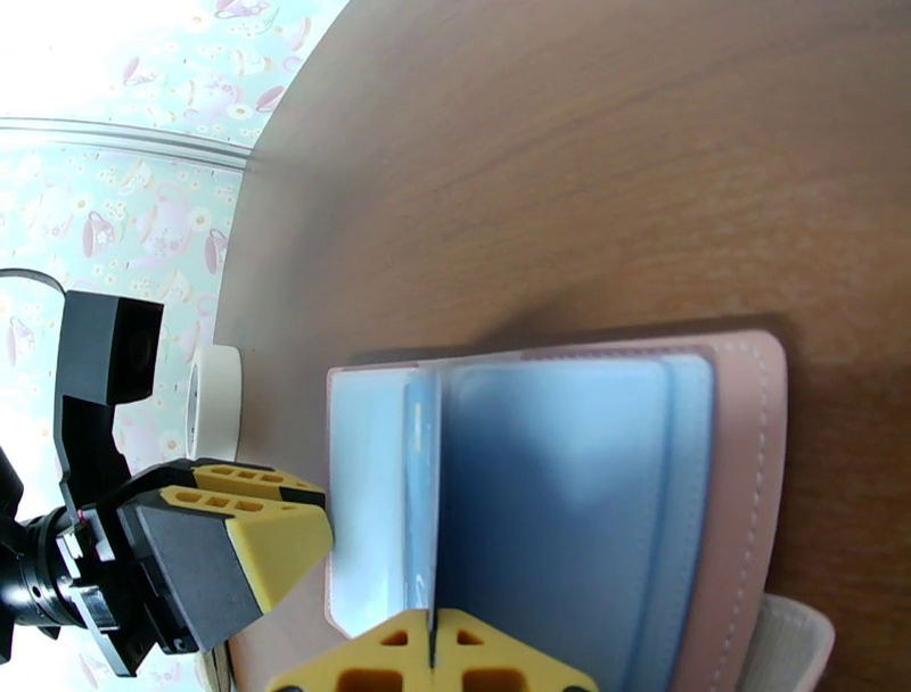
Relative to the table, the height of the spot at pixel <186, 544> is 2.6 inches.
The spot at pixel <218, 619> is 2.2 inches above the table.
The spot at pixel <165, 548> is 2.9 inches above the table.
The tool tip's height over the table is 0.8 inches.
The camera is 3.1 inches above the table.
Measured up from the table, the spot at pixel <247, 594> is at 1.8 inches.
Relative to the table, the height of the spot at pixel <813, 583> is 0.0 inches.
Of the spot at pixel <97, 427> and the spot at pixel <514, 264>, the spot at pixel <97, 427> is higher.
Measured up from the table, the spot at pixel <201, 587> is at 2.4 inches.
